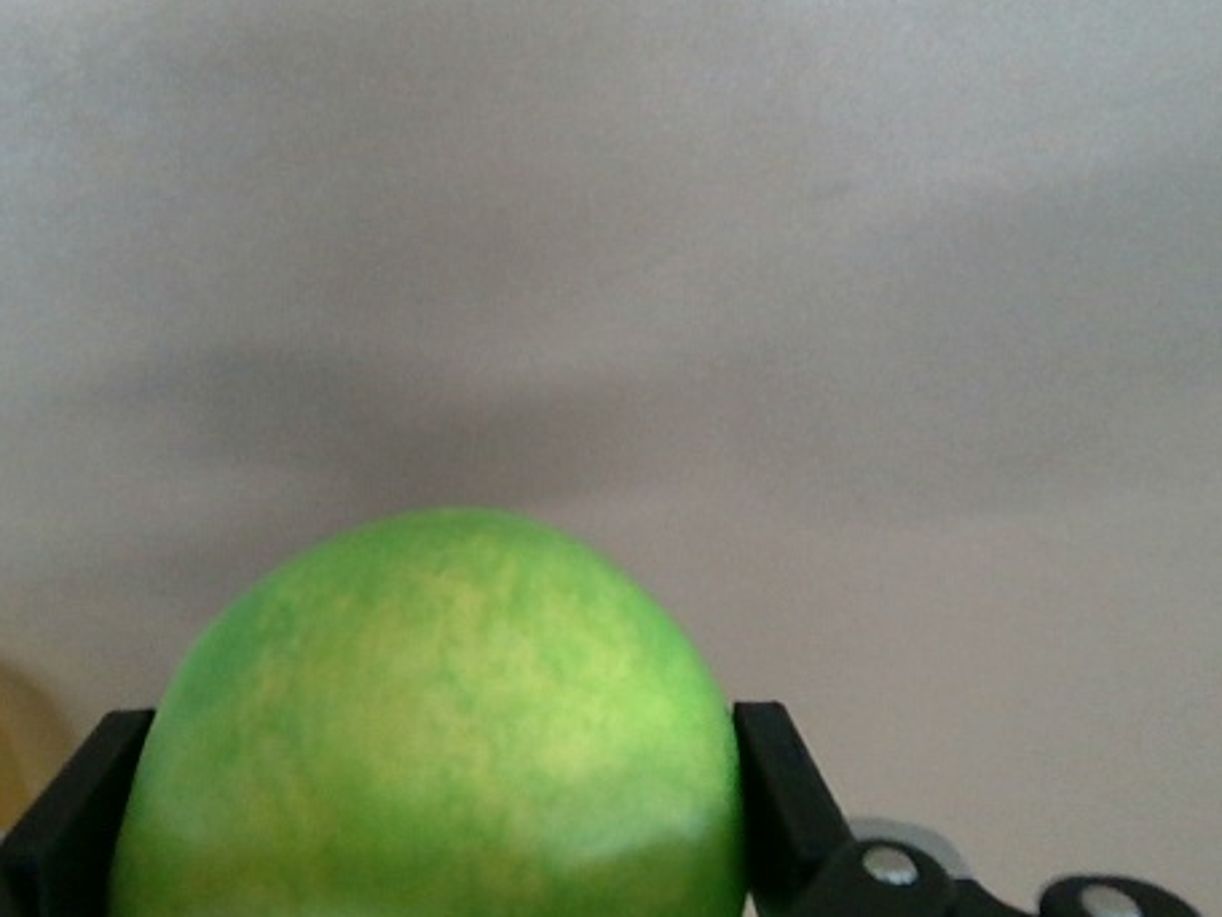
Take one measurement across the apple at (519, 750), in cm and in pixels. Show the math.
Physical span ≈ 7.2 cm
Edge pixels: (146, 750), (735, 750)
Apparent span = 735 - 146 = 589 px
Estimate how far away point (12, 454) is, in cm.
29.3
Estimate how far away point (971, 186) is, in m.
0.24
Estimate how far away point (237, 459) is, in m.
0.29
